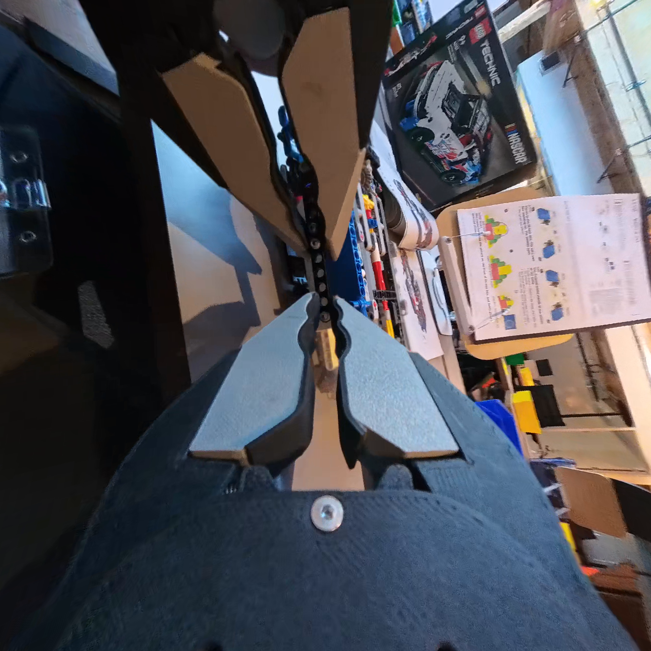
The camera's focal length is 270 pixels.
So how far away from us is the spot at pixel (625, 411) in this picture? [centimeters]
437.9 cm
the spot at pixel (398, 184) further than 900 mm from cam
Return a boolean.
false
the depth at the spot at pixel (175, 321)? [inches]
5.7 in
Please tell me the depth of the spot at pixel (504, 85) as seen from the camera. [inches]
23.3 in
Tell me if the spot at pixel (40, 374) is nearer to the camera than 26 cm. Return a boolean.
true
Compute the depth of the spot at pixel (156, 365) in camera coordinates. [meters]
0.154 m
